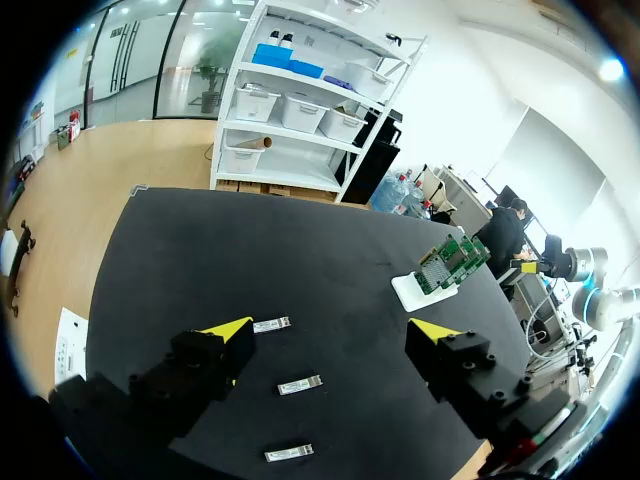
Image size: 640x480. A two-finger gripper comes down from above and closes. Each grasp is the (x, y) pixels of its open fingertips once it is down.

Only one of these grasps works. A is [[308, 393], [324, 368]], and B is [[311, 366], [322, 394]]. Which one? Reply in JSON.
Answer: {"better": "B", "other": "slips"}

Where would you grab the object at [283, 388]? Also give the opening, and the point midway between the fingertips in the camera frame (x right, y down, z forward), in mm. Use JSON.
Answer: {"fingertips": [[295, 372], [304, 398]], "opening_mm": 36, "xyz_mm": [-37, 174, 216]}

